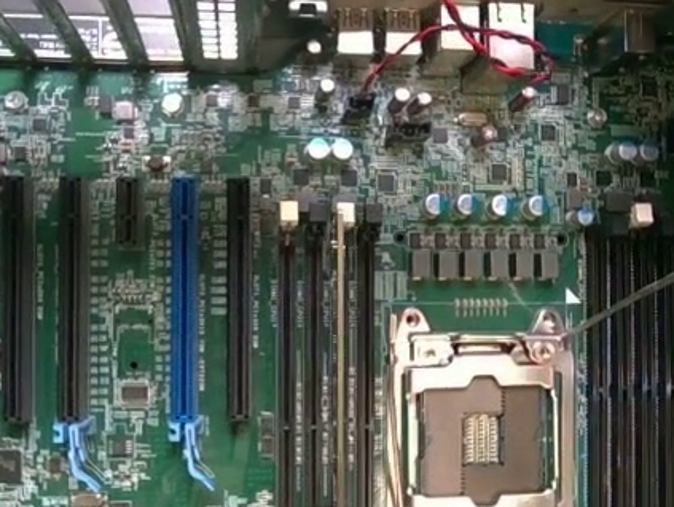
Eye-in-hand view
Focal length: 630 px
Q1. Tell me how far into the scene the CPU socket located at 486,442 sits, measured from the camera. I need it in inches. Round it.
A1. ~10 inches

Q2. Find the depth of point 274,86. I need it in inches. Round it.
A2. ~10 inches

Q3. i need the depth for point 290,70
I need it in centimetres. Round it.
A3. ~25 centimetres

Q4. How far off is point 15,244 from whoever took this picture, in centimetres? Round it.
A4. ~22 centimetres

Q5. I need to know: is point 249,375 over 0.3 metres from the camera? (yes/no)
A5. No

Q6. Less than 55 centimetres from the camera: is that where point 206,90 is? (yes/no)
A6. Yes

